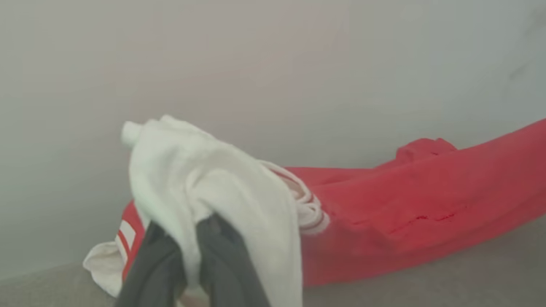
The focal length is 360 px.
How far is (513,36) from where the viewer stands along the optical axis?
541 millimetres

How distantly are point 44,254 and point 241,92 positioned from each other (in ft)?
0.931

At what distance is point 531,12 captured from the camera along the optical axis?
533 mm

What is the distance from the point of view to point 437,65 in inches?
19.68

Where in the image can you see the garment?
[436,216]

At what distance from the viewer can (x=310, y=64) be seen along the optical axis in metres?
0.400

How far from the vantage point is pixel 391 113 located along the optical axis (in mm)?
509

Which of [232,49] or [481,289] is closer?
[481,289]

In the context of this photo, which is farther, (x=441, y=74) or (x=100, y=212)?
(x=441, y=74)

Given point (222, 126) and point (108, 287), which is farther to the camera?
point (222, 126)

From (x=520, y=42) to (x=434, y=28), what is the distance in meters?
0.180

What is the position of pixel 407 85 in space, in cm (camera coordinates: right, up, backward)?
(16.8, 8.6, -49.4)

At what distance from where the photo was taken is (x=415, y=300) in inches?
10.55

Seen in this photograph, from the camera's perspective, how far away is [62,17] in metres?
0.258

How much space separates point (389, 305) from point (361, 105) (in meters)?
0.272

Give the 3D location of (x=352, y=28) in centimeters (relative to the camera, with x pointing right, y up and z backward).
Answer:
(8.1, 13.2, -40.1)

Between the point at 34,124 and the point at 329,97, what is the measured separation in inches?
12.45

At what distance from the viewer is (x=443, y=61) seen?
0.502 meters
